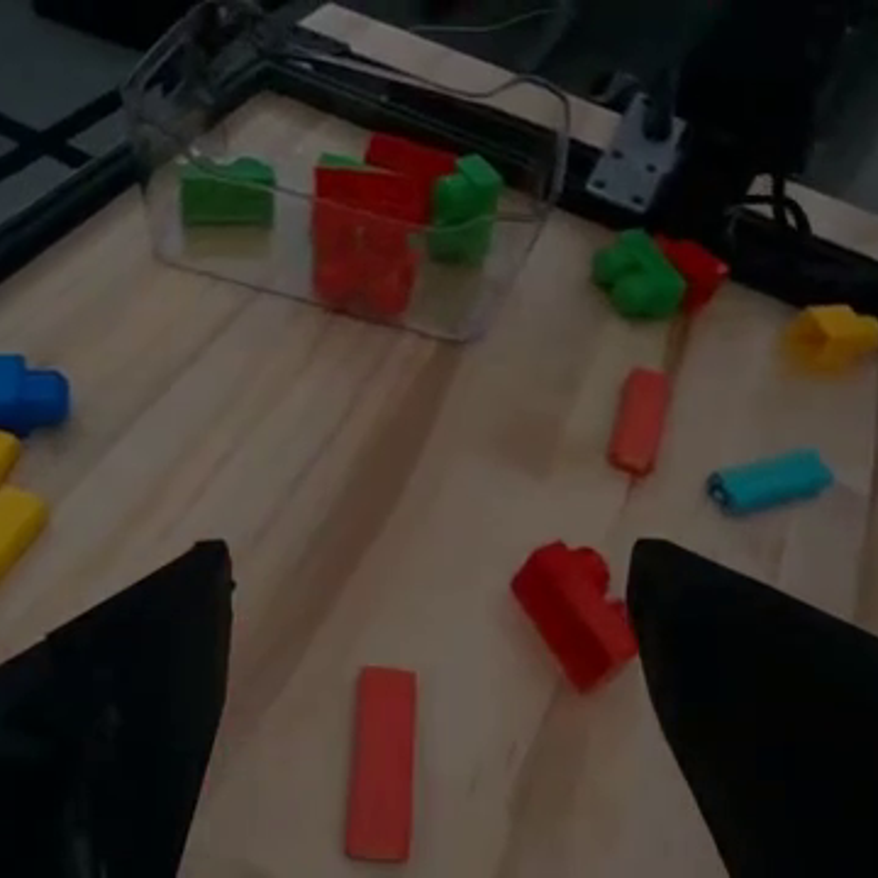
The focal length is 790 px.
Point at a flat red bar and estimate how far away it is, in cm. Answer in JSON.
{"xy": [384, 762], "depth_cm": 32.4}
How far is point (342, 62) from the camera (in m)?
0.675
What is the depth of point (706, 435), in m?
0.491
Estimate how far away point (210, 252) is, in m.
0.492
